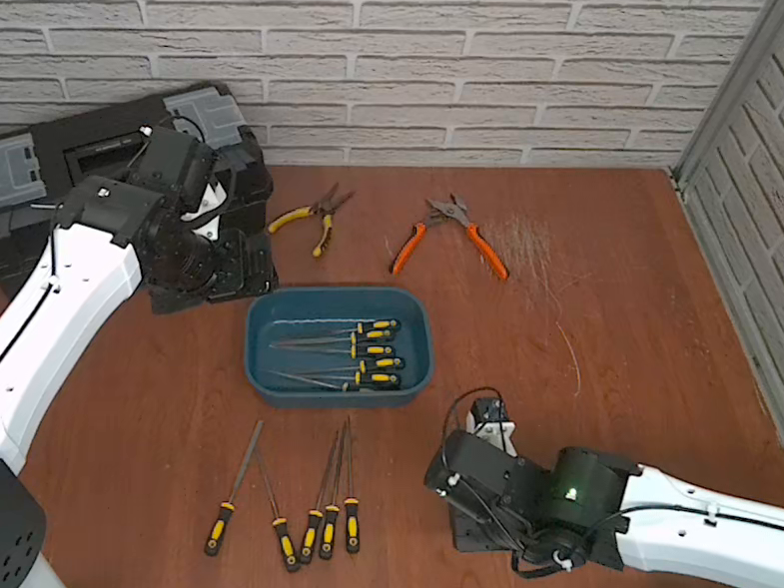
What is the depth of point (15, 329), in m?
0.49
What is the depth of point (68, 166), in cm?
98.2
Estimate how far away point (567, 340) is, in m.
1.02
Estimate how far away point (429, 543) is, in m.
0.85
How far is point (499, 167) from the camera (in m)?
1.25
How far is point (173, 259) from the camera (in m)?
0.61
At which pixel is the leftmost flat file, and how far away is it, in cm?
(216, 536), 84.0 cm
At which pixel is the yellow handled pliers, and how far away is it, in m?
(327, 205), 1.173 m
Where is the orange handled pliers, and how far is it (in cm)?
(439, 213), 116.3 cm
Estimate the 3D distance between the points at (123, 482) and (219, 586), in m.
0.17
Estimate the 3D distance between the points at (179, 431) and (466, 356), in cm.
40.3
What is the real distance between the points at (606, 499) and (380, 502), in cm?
38.0
